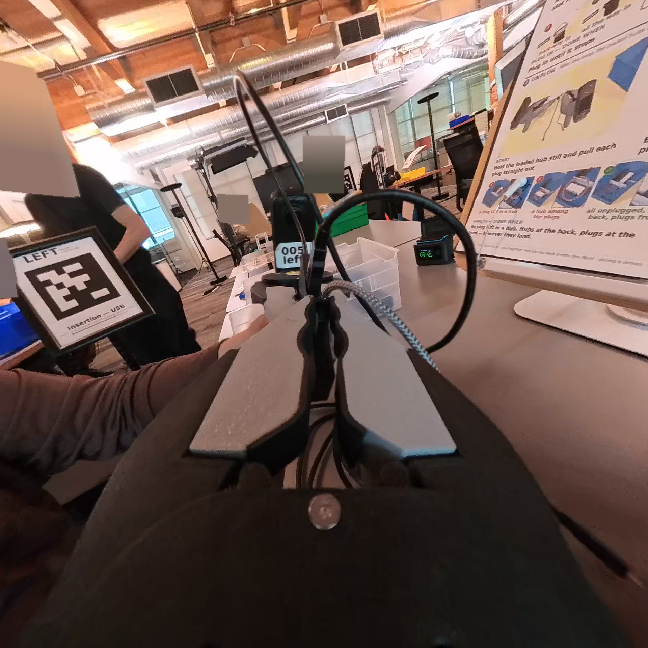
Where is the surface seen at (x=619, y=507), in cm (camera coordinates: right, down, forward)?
(17.8, 11.0, 16.3)

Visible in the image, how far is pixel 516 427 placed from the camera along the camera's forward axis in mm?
226

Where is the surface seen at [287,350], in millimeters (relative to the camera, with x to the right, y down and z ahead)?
(-13, 9, 95)

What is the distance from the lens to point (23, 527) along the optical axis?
0.286 m

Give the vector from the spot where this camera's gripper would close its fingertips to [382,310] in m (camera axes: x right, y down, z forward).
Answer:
(0.029, 0.008, -0.021)

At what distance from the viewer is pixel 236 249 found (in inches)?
103.15

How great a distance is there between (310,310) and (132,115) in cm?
524.5

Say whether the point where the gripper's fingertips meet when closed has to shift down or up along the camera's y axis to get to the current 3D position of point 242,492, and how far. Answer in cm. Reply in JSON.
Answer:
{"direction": "down", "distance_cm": 4.7}

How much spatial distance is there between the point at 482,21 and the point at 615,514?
289.90 inches

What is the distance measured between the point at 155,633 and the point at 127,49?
4.598 meters

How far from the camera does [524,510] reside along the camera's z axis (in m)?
0.054

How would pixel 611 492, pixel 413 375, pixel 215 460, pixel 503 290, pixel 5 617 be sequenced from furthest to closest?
pixel 503 290 > pixel 5 617 > pixel 611 492 > pixel 413 375 > pixel 215 460

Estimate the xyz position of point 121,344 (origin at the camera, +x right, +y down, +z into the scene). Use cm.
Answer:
(-62.5, 6.4, 83.8)

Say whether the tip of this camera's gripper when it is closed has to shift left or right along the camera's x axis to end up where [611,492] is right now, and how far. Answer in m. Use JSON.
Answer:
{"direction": "right", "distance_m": 0.180}

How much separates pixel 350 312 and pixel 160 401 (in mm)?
355

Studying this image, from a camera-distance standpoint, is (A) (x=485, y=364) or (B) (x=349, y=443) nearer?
(B) (x=349, y=443)

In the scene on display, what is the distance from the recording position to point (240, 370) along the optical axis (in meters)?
0.086

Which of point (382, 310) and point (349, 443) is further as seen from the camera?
point (382, 310)

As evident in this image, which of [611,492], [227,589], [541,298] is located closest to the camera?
[227,589]

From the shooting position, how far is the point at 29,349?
1332 millimetres

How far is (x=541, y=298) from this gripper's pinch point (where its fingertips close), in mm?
360

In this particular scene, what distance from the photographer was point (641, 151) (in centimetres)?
20.6

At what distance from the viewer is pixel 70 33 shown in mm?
2685

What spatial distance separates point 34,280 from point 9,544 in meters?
0.702

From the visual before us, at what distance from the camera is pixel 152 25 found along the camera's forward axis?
136.94 inches

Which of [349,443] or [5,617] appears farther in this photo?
[5,617]

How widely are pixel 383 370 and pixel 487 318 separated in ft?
1.142
